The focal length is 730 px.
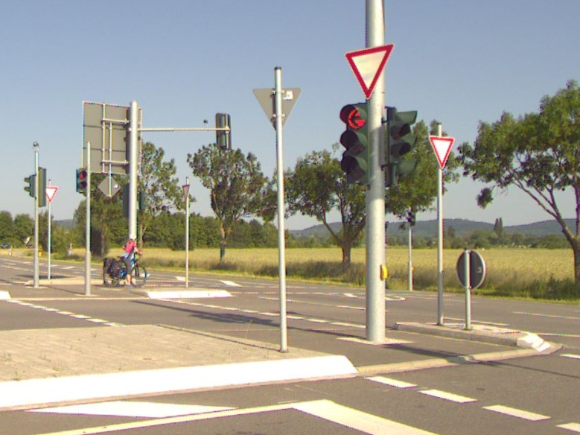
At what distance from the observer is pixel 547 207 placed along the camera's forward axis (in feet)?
124

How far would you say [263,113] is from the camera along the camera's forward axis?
8876mm

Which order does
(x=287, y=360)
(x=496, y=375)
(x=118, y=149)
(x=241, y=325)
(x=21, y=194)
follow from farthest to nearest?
(x=118, y=149) → (x=21, y=194) → (x=241, y=325) → (x=496, y=375) → (x=287, y=360)

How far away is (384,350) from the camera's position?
32.0 ft

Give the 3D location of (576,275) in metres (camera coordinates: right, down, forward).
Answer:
(12.53, 2.55, 36.78)

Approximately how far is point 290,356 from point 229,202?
5042cm

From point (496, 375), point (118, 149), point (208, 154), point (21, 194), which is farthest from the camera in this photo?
point (208, 154)

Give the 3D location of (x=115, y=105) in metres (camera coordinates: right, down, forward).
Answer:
(-5.95, -3.72, 24.64)

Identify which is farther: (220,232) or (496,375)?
(220,232)

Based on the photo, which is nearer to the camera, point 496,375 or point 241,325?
point 496,375

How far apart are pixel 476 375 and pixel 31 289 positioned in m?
12.7

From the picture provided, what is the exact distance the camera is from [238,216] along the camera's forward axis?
60.7 metres

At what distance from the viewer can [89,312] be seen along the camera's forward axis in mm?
13173

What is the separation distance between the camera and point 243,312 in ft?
47.9

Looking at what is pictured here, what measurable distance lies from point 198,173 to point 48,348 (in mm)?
50426

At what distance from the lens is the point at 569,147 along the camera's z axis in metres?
36.4

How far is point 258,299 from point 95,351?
1057cm

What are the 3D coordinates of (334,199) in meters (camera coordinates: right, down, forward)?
(2.65, -1.12, 49.47)

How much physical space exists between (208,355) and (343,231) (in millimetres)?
40633

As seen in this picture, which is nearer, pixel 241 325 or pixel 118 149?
pixel 241 325

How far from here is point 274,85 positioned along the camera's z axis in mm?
8884

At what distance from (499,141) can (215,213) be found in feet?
90.7

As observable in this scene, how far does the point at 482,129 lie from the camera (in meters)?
37.3
